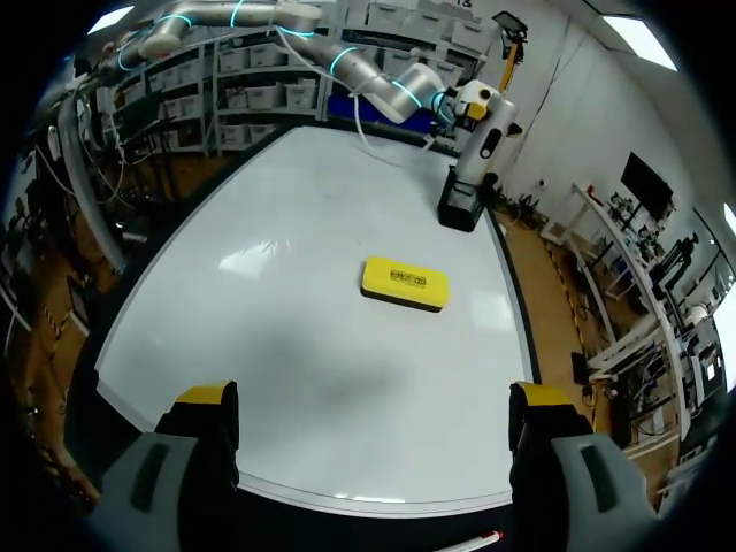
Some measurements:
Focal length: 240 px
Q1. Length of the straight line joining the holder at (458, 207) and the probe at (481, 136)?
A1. Looks like 144 mm.

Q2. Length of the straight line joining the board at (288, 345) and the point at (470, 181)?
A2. It's about 372 mm.

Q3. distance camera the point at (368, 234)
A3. The camera is 379 mm from the point at (368, 234).

